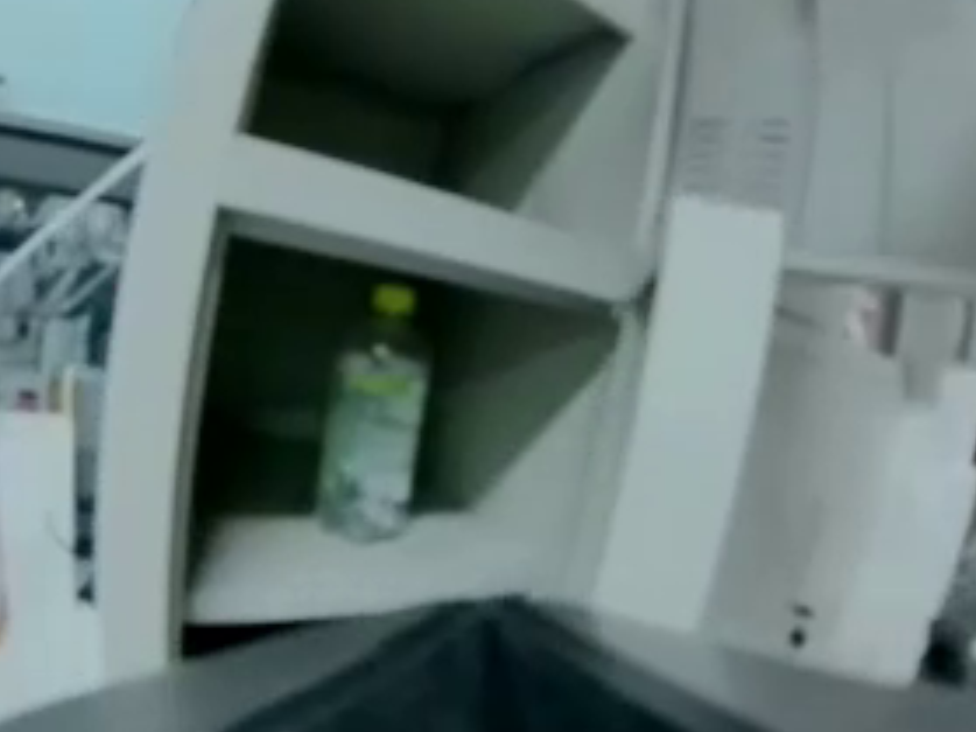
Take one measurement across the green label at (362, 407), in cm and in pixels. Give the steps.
Physical span ≈ 7.3 cm
Edges: (325, 402), (426, 416)
Apparent span = sqrt((426 - 325)^2 + (416 - 402)^2) = 102 px
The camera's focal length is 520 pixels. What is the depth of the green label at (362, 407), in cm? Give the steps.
Depth = focal length * physical span / apparent span = 520 * 7.3 / 102 = 37.2 cm
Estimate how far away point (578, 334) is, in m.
0.37
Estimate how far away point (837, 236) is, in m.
0.26
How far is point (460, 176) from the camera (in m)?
0.61
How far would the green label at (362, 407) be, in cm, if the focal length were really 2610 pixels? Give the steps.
Depth = focal length * physical span / apparent span = 2610 * 7.3 / 102 = 186.8 cm
